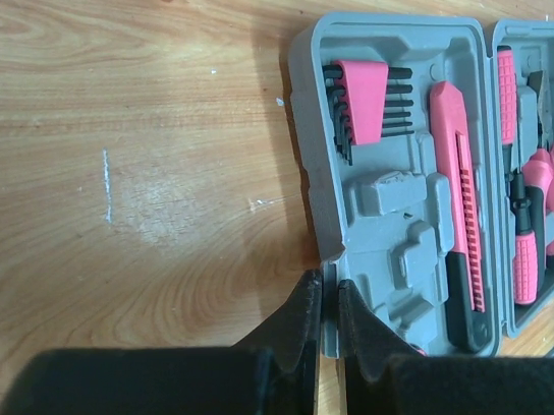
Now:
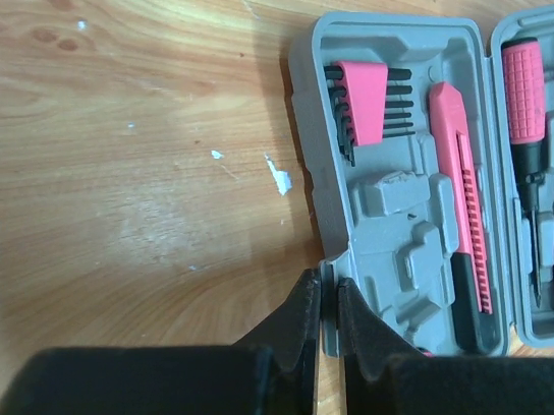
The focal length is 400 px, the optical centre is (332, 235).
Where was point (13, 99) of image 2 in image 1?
[126, 43]
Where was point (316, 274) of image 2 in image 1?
on the gripper
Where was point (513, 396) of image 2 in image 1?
on the gripper
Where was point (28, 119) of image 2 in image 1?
[136, 62]
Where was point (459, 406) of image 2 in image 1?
on the gripper
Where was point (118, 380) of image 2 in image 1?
on the gripper
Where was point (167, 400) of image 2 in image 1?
on the gripper
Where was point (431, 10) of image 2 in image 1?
out of view
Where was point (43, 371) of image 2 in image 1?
on the gripper
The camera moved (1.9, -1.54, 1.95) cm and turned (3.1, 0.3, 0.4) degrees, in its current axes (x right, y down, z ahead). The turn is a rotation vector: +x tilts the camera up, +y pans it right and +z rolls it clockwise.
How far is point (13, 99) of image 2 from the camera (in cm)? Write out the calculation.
Match in image 1: (126, 43)
Lens distortion: small
With the camera's turn undone = (126, 43) rotated by (-3.1, -0.3, -0.4) degrees = (127, 70)
Shift in x = 127 - 13 = 114 px
Pixels from centre = 127 - 332 = -205 px
Depth = (focal length × move right - pixels from centre × move ahead) / shift = (400 × 1.9 - (-205) × 1.95) / 114 = (760 - (-399.75)) / 114 = 1159.75 / 114 = 10.2 cm
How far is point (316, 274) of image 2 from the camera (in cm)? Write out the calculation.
Match in image 1: it moves with the camera, so can't triangulate
Depth ≈ 13.9 cm
